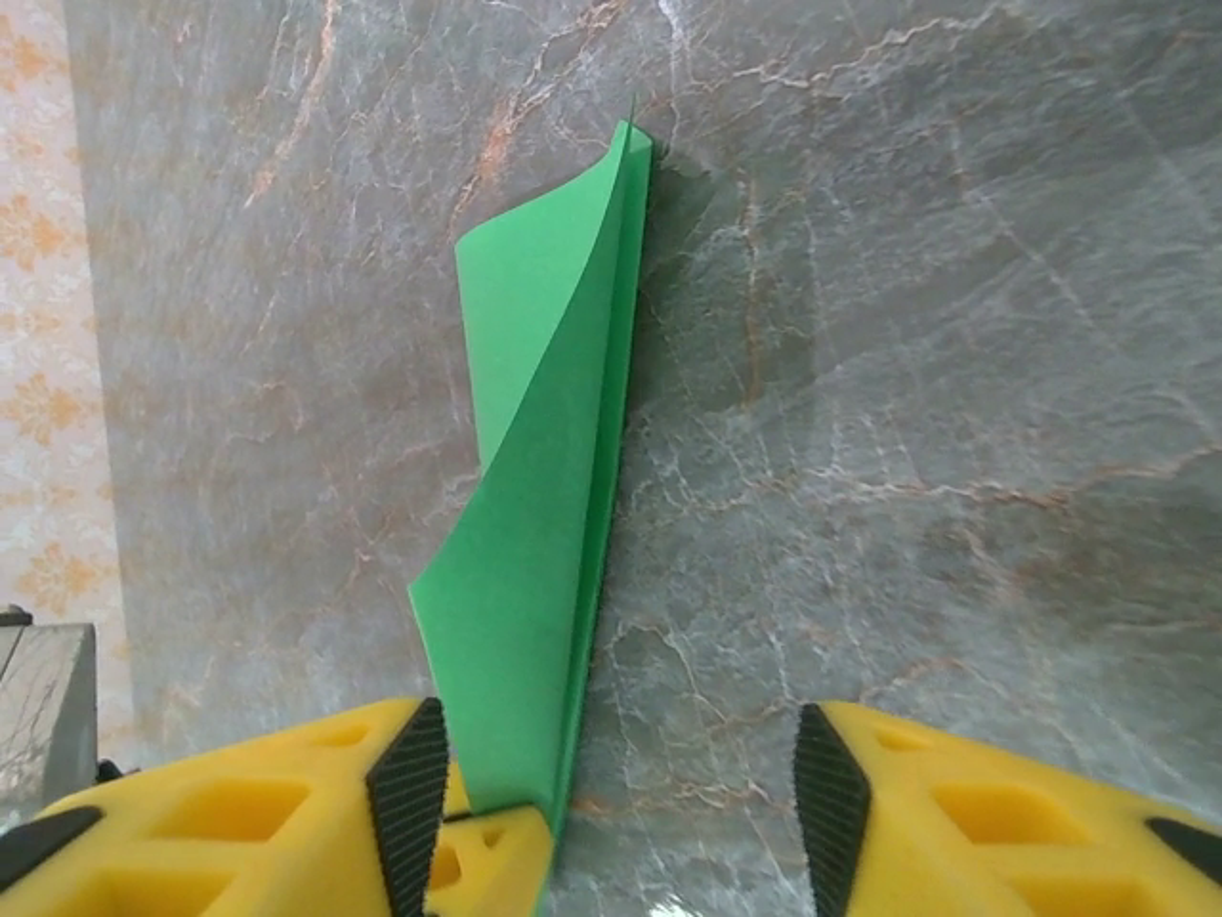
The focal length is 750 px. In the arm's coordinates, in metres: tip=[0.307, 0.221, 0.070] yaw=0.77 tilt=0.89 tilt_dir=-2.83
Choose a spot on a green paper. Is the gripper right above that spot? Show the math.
Green paper: pixel (506, 593)
Going straight down, the gripper lands at: (851, 632)
Offset right in the image ≈ -0.071 m
Offset up in the image ≈ -0.004 m
Image right, in the arm's axes = (cos(yaw), sin(yaw)) = (cos(0.77), sin(0.77)) = (0.718, 0.696)
Image up, in the arm's axes = (-sin(yaw), cos(yaw)) = (-0.696, 0.718)
Move = offset right · image right + offset up · image up = -0.071 · (0.718, 0.696) + (-0.004) · (-0.696, 0.718) = (-0.048, -0.052) m
New position = tip + move = (0.307, 0.221) + (-0.048, -0.052) = (0.259, 0.169) m
Length of the move = √((-0.048)² + (-0.052)²) = 0.071 m
Lined up (within 0.02 m)? 0.071 ≥ 0.02, so no
